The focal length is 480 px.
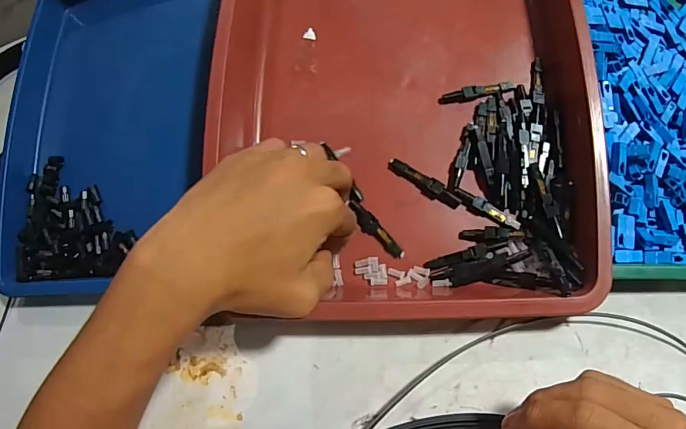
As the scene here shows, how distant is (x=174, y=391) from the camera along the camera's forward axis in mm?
304

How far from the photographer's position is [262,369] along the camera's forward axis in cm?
30.6

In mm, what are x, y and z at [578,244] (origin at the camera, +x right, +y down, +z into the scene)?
(159, 16, 296)

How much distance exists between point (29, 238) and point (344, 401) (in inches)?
12.42

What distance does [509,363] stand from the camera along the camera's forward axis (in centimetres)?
29.2

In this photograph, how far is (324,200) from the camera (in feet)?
0.83

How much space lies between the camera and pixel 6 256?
1.137 feet

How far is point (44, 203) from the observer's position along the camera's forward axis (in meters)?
0.37

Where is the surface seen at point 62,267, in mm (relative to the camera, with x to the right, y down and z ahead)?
(-237, 33, 349)

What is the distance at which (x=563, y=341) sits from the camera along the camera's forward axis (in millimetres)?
294

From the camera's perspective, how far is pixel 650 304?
0.30 meters

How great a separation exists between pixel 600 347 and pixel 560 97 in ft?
0.62

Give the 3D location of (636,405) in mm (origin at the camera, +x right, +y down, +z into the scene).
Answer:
(132, 81, 171)

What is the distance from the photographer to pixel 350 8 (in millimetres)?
372
